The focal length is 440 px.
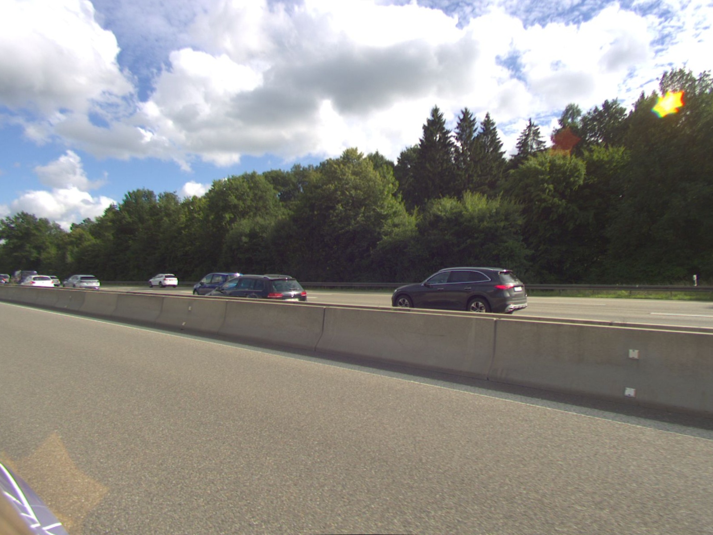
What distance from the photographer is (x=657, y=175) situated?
35467 millimetres

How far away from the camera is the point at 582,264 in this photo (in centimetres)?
4369

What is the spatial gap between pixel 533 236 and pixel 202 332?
41527 mm

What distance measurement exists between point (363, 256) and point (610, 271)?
75.5ft

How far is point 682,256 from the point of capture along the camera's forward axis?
35.4 m

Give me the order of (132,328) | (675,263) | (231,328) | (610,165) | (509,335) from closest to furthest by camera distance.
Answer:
(509,335) → (231,328) → (132,328) → (675,263) → (610,165)

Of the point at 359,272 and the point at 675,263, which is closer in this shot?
the point at 675,263

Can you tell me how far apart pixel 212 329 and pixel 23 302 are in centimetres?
1927

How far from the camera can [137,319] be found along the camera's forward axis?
13784 mm

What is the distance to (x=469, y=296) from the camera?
13702 mm

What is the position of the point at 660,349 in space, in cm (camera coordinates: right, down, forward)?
(331, 87, 476)

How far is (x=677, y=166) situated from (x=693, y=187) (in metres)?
2.47

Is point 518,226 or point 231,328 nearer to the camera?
point 231,328

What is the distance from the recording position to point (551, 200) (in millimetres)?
42987

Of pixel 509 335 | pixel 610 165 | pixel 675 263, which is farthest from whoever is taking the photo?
pixel 610 165

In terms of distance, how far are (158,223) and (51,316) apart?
227 ft

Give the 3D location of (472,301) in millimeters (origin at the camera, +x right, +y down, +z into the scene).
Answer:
(3589, 1026, 13660)

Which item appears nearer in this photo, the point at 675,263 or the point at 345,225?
the point at 675,263

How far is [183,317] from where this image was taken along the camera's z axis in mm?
12126

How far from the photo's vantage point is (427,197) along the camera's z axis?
235ft

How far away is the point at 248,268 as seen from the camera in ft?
200

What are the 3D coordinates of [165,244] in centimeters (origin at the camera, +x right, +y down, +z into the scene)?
(-3248, -370, 7656)

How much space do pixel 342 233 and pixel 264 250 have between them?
1810 centimetres
